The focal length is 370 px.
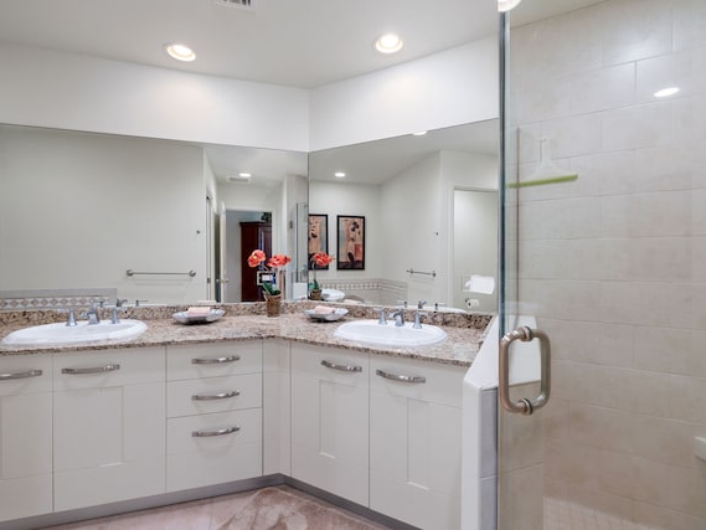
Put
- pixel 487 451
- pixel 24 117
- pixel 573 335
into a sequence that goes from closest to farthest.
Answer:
pixel 487 451
pixel 573 335
pixel 24 117

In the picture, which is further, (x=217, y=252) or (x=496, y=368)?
(x=217, y=252)

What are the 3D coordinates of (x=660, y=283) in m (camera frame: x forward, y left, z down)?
(1.08, -0.89, 0.05)

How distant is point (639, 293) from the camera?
110cm

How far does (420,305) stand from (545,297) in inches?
41.4

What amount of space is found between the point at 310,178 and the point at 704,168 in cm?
203

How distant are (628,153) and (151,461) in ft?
7.57

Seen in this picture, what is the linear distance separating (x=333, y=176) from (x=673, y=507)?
2203 mm

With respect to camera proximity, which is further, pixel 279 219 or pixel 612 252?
pixel 279 219

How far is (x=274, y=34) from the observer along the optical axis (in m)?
2.00

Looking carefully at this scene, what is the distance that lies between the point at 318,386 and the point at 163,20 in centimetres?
200

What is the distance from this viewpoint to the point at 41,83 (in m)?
2.14

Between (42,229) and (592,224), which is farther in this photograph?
(42,229)

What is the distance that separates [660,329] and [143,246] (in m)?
2.57

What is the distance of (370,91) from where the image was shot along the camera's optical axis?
239 centimetres

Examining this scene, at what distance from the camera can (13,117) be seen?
2.11 metres

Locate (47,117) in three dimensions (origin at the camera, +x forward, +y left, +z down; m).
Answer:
(2.16, 1.75, -0.85)

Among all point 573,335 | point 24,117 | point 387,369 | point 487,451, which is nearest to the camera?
point 487,451

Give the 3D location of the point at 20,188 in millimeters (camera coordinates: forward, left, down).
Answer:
(2133, 1884, -436)

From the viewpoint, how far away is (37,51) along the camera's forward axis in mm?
2133

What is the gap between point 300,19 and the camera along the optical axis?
188 cm

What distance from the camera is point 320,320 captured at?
233cm

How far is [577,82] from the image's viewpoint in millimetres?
1302
